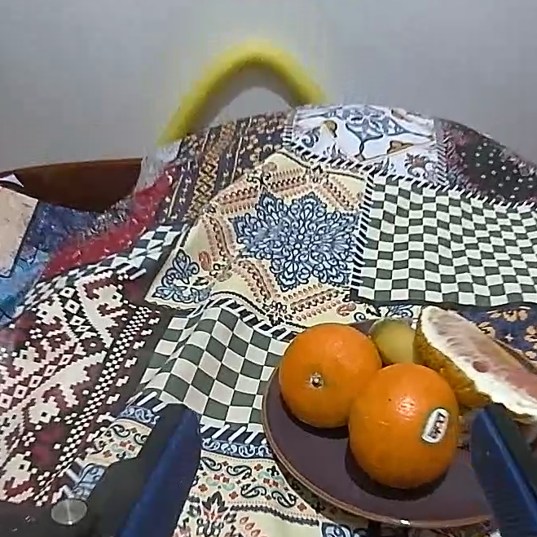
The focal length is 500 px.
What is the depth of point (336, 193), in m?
0.53
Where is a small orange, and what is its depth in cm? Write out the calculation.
Pixel: (325, 367)
Edge pixels: (296, 417), (353, 327)
Apparent size = sqrt((353 - 296)**2 + (417 - 327)**2) = 107 px
Physical size ~ 6.4 cm
Depth = focal length * physical size / apparent size = 500 * 6.4 / 107 = 29.9 cm
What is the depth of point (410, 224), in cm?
51.5
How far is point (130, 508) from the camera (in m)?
0.07
